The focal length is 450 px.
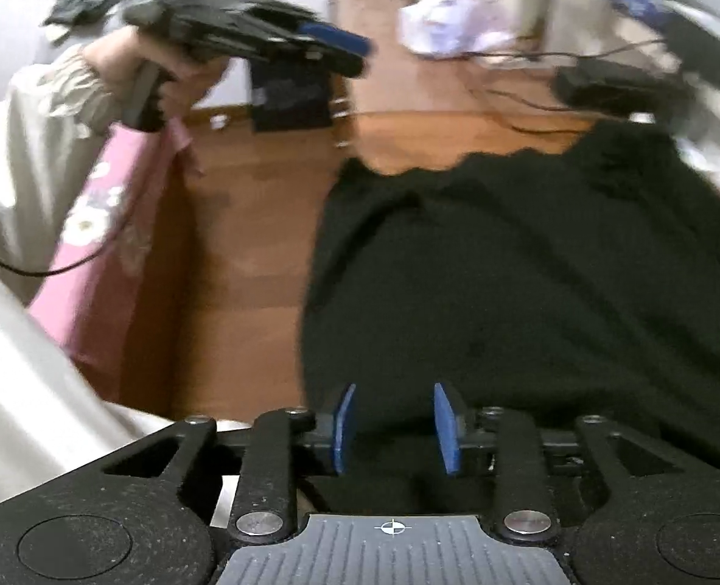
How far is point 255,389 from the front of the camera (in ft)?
3.846

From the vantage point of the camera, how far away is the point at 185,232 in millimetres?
1392

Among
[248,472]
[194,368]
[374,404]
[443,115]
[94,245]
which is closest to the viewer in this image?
[248,472]

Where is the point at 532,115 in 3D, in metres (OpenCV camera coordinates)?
(0.201, -0.210, 0.485)

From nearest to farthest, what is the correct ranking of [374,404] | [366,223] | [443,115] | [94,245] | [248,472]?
[248,472]
[374,404]
[366,223]
[443,115]
[94,245]

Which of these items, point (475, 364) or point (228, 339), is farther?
point (228, 339)

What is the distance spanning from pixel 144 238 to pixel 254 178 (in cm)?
77.7

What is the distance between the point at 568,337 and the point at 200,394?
1072mm

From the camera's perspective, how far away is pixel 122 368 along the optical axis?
857 millimetres

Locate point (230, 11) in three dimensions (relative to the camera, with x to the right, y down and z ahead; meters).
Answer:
(-0.099, -0.205, 0.282)

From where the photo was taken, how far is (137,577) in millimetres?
43

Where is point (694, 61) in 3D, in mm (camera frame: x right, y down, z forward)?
(374, -265, 367)

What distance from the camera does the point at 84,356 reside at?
0.705 meters

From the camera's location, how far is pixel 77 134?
0.313 meters

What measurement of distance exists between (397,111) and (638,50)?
370 millimetres

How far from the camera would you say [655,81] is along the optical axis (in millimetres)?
466

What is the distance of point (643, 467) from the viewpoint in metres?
0.069

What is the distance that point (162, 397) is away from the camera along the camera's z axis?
1075 millimetres

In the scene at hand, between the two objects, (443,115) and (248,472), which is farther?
(443,115)

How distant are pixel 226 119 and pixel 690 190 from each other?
2.069 m

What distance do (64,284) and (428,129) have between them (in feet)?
2.259

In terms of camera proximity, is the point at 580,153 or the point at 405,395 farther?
the point at 580,153

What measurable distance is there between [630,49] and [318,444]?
0.689 metres
